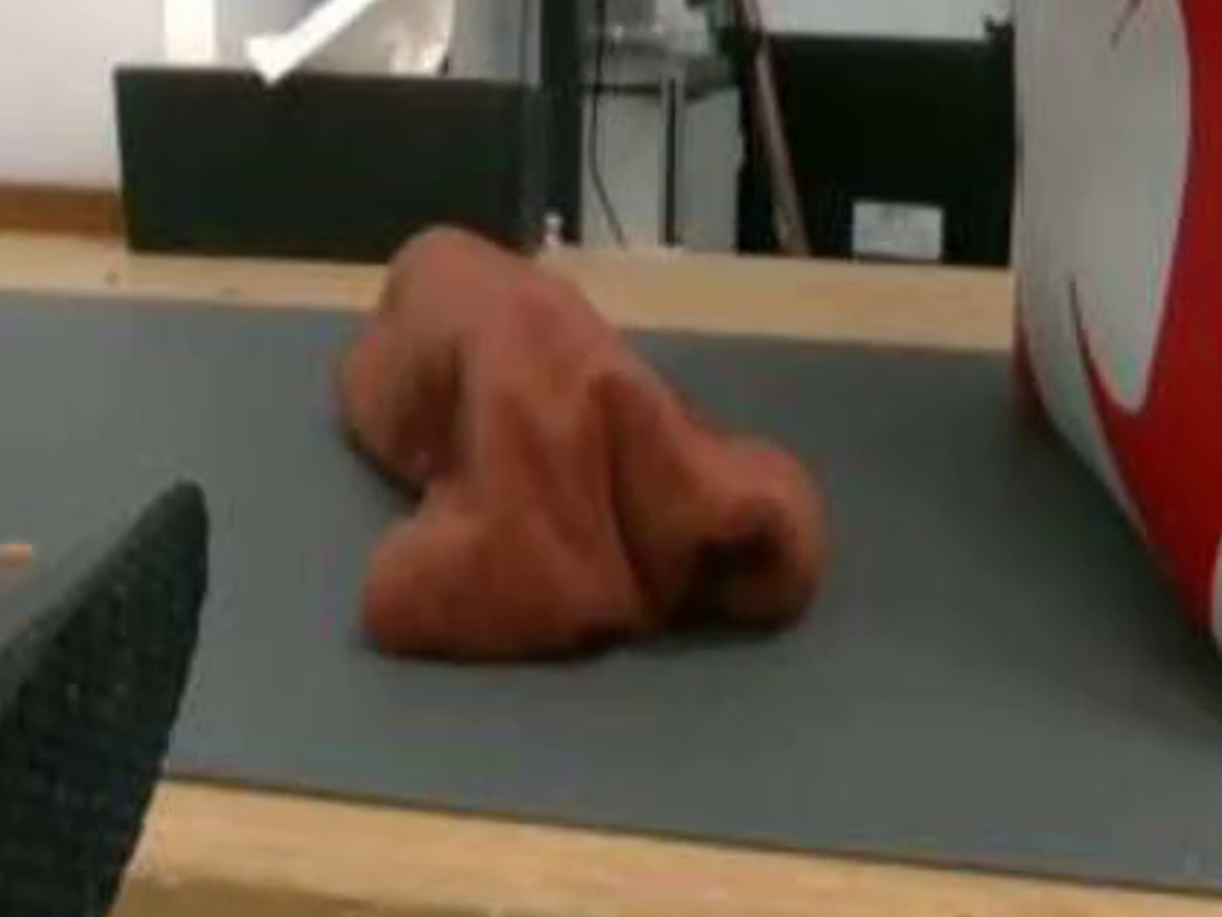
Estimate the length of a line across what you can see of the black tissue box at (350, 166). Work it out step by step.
Physical span ~ 23.8 cm
Opposite edges: (120, 157), (538, 174)
Span in pixels = sqrt((538 - 120)**2 + (174 - 157)**2) = 418 px
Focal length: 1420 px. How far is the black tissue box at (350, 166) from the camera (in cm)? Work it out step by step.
Depth = focal length * physical span / span in pixels = 1420 * 23.8 / 418 = 80.9 cm
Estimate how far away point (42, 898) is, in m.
0.094
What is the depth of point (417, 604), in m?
0.304
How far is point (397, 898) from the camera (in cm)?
22.8
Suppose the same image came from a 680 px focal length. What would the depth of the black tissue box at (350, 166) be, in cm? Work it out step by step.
Depth = focal length * physical span / span in pixels = 680 * 23.8 / 418 = 38.7 cm
